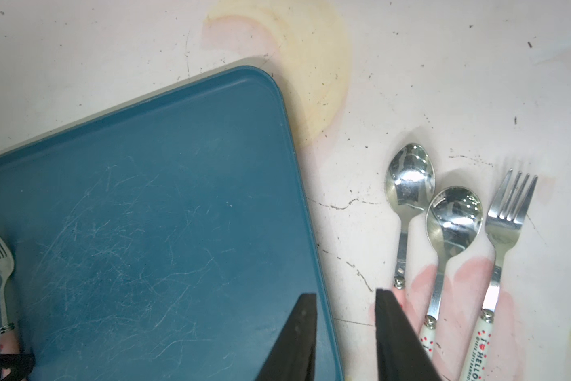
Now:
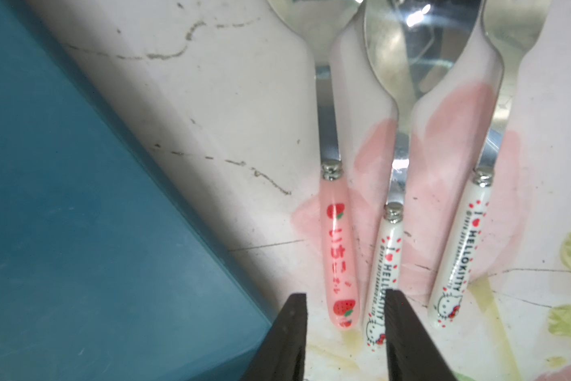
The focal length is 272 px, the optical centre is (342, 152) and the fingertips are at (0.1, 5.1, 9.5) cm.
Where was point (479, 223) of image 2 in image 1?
[485, 348]
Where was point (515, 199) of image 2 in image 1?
[514, 343]
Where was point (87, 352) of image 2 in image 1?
[228, 358]
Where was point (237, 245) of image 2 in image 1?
[335, 315]
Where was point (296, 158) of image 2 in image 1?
[381, 271]
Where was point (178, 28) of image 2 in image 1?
[347, 198]
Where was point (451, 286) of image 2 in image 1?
out of view
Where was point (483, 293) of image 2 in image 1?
out of view
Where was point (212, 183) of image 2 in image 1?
[335, 272]
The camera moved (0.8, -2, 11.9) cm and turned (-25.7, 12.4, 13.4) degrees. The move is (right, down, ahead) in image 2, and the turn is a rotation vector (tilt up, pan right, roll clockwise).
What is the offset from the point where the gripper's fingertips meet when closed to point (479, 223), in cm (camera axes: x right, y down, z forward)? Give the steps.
Match in image 1: (485, 348)
Lens distortion: small
Corrected for the turn = (485, 348) rotated by (25.7, -12.4, -13.4) degrees = (420, 170)
Parallax in x = 420 - 479 = -59 px
Pixels from centre = 420 - 342 = 78 px
Depth = (focal length × move right - pixels from centre × move ahead) / parallax = (272 × 0.8 - 78 × 11.9) / (-59) = (217.6 - 928.2) / (-59) = -710.6 / (-59) = 12.0 cm
Right of the camera ≈ 6.1 cm
Down from the camera ≈ 2.9 cm
Offset = (right, down, depth) - fingertips = (6.1, 2.9, 12.0) - (0.1, 5.1, 9.5) = (6.0, -2.2, 2.5) cm
Between the fingers? no
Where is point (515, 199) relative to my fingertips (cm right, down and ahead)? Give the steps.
Match in image 1: (514, 343)
Lens distortion: small
Corrected for the turn = (514, 343) rotated by (25.7, -12.4, -13.4) degrees = (440, 161)
Parallax in x = 440 - 515 = -75 px
Pixels from centre = 440 - 342 = 98 px
Depth = (focal length × move right - pixels from centre × move ahead) / parallax = (272 × 0.8 - 98 × 11.9) / (-75) = (217.6 - 1166.2) / (-75) = -948.6 / (-75) = 12.6 cm
Right of the camera ≈ 7.9 cm
Down from the camera ≈ 2.0 cm
Offset = (right, down, depth) - fingertips = (7.9, 2.0, 12.6) - (0.1, 5.1, 9.5) = (7.8, -3.1, 3.1) cm
Between the fingers? no
